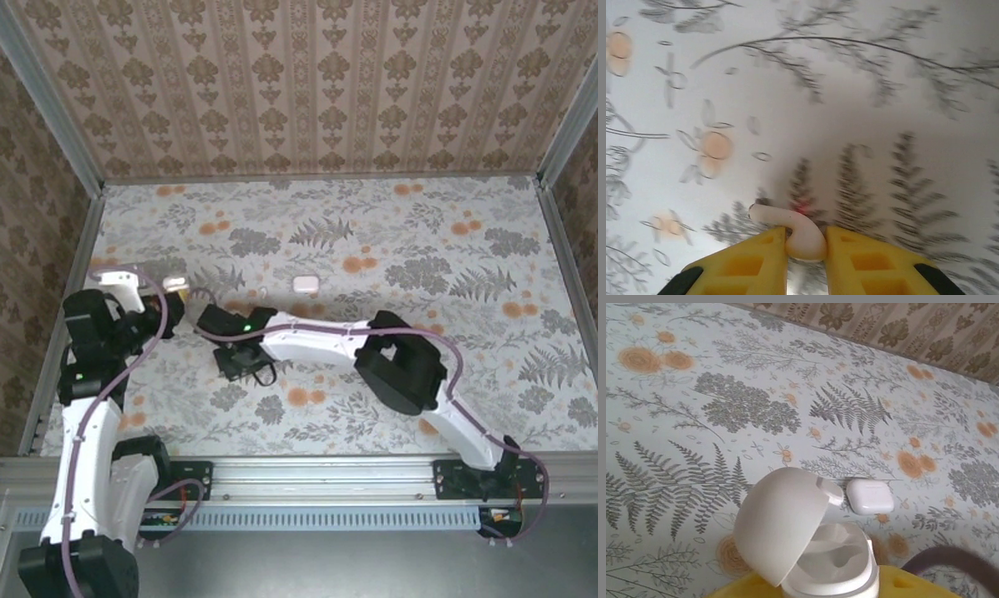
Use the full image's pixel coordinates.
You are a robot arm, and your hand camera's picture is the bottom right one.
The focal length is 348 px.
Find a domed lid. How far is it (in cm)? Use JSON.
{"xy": [776, 522], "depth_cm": 6.8}
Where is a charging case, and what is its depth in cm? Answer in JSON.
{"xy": [835, 578], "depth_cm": 6.8}
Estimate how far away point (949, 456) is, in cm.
57.3
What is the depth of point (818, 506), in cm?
7.3
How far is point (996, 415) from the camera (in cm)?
77.1
